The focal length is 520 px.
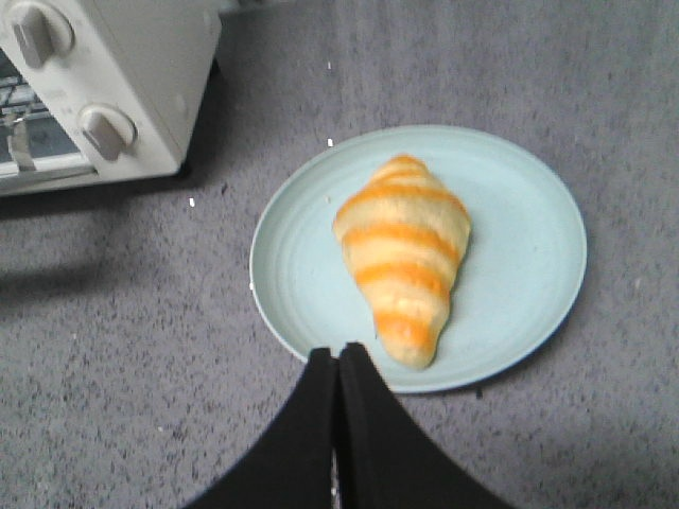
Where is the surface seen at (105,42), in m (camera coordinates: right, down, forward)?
(-0.140, -0.118, 0.309)

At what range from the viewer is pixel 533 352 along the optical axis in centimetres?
28.4

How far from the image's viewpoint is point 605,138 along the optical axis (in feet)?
1.21

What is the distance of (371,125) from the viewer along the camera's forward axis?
424 millimetres

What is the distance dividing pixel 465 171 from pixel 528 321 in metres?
0.12

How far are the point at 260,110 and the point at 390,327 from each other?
26.7 centimetres

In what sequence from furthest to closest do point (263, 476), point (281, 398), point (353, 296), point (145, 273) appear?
point (145, 273)
point (353, 296)
point (281, 398)
point (263, 476)

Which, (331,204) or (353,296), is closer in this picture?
(353,296)

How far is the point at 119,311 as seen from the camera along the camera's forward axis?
1.163ft

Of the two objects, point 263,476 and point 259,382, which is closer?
point 263,476

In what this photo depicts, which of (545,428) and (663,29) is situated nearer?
(545,428)

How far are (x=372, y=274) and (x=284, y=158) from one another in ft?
0.55

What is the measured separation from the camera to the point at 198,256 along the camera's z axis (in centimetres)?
37.2

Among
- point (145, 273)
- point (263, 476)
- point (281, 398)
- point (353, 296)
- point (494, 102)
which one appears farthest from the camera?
point (494, 102)

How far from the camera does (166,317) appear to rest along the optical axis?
344mm

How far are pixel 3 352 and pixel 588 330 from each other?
1.206ft

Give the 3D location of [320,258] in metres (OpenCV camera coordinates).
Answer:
(-0.015, 0.010, 0.346)

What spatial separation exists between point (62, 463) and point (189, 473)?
0.257ft

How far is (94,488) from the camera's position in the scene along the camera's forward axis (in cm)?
28.3

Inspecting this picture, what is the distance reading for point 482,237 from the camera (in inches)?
13.04

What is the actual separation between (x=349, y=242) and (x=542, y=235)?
119 millimetres

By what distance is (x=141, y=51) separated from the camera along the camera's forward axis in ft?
1.14

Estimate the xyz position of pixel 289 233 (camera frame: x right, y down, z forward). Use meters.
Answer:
(-0.037, -0.007, 0.356)
